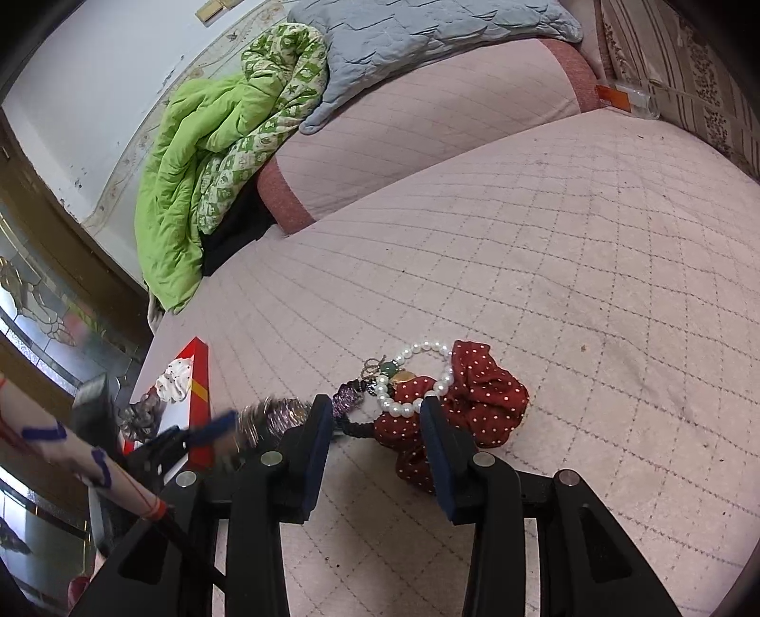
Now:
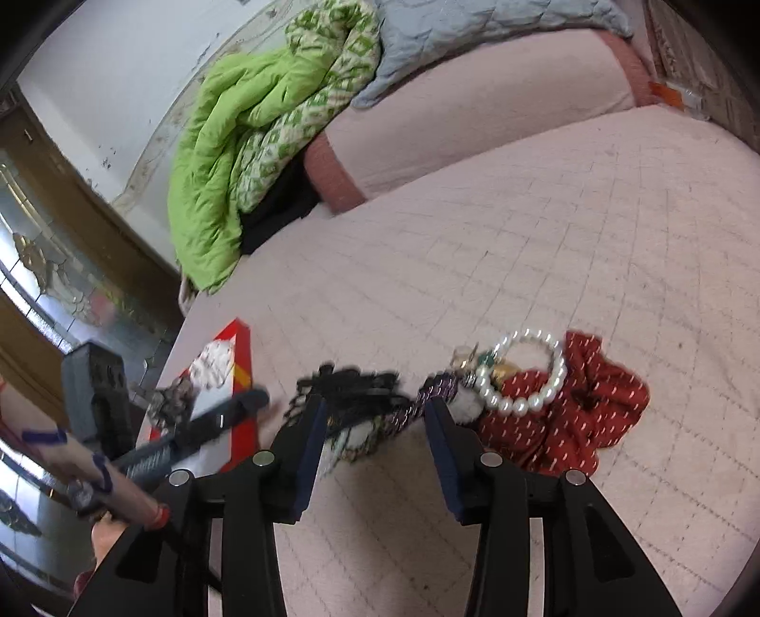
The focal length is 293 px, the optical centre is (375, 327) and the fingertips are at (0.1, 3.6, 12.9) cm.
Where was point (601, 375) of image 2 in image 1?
[481, 381]
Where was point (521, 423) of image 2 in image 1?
[407, 424]
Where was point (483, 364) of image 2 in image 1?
[383, 373]
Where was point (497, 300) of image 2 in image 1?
[406, 315]
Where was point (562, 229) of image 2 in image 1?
[475, 244]
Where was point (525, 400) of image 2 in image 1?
[410, 405]
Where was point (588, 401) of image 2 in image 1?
[469, 404]
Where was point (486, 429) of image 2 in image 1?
[376, 430]
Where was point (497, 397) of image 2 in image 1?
[388, 403]
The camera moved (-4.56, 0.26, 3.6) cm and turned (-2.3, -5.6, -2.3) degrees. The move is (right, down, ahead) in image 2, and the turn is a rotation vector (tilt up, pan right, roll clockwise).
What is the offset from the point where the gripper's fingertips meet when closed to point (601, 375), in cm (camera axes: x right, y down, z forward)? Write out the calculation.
Same point in image 1: (481, 381)
Lens distortion: too large to triangulate
Depth by eye ≈ 12.0 cm
Right of the camera ≈ 12.1 cm
Down from the camera ≈ 2.6 cm
Offset = (right, down, depth) − fingertips = (12.1, 2.6, 12.0) − (0.1, 3.6, 12.9) = (12.0, -1.0, -0.9) cm
If I closed now, would that point be between the fingertips? no
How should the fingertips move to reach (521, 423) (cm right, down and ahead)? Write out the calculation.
Same point in image 1: (407, 424)
Lens distortion: too large to triangulate
Depth by eye ≈ 14.0 cm
Right of the camera ≈ 8.0 cm
Down from the camera ≈ 5.2 cm
Offset = (right, down, depth) − fingertips = (8.0, 5.2, 14.0) − (0.1, 3.6, 12.9) = (7.9, 1.6, 1.1) cm
If I closed now, would that point be between the fingertips? no
